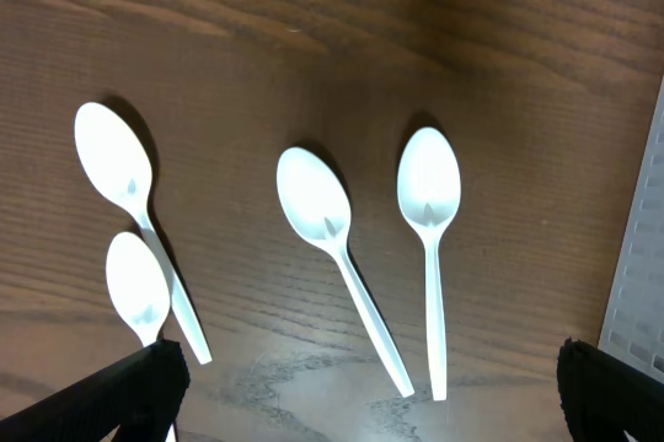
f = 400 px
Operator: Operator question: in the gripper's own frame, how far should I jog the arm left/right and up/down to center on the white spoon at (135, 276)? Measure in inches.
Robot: left by 5.4; down by 2.4
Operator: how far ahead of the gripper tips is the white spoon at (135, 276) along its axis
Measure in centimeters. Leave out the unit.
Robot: 12.7
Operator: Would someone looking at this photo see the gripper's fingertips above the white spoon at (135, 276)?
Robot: no
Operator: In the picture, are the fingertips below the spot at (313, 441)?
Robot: no
